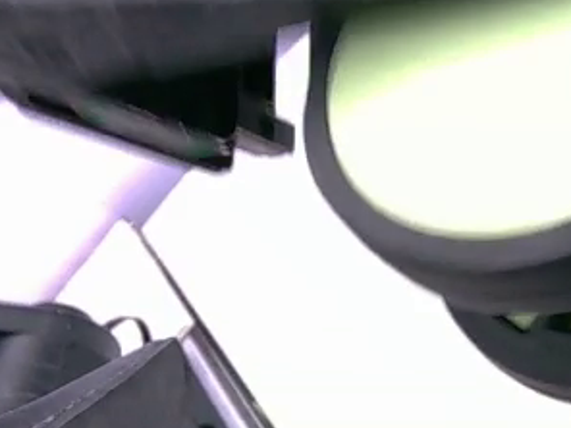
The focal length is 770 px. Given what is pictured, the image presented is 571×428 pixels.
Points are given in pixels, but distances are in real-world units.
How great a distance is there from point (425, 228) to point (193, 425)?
38.2 centimetres

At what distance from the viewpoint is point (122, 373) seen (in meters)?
0.127

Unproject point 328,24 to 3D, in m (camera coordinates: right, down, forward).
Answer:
(0.006, -0.023, 0.095)

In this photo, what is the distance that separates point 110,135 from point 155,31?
56mm

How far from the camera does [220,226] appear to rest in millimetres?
544

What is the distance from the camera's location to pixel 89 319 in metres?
0.380

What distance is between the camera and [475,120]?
0.079 m

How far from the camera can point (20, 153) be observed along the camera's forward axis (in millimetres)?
645

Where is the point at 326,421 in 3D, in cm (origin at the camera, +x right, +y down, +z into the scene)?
(2.1, 10.4, 37.8)

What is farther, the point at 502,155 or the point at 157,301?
the point at 157,301

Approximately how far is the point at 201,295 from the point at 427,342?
0.639 feet

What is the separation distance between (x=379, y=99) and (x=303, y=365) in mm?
337

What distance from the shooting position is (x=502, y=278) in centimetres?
7.1

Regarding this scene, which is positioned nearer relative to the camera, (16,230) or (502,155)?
(502,155)

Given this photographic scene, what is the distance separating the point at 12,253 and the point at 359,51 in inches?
24.56

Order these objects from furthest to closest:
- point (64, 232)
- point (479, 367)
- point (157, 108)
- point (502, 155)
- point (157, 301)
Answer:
point (64, 232), point (157, 301), point (479, 367), point (157, 108), point (502, 155)

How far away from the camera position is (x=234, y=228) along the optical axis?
531 millimetres

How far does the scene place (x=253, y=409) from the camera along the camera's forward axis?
1.378ft

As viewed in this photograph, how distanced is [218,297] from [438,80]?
423 millimetres

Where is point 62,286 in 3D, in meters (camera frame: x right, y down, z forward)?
(-0.189, 0.064, 0.696)

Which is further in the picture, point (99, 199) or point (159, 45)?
point (99, 199)

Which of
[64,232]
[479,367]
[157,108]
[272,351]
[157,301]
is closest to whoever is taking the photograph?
[157,108]

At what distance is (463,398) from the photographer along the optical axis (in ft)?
1.076
